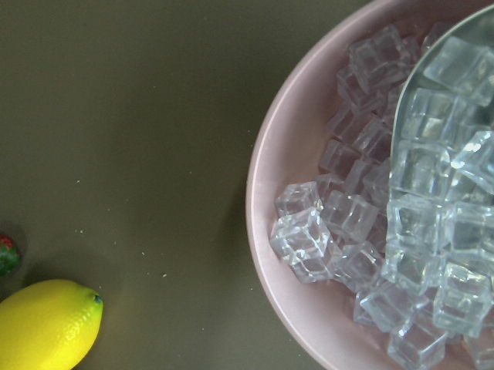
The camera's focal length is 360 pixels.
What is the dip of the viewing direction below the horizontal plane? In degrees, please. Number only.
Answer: 80
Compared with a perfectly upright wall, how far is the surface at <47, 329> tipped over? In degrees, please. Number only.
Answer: 53
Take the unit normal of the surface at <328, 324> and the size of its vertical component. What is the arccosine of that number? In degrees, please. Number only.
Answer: 80
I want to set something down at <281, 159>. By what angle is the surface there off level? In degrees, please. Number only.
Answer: 73
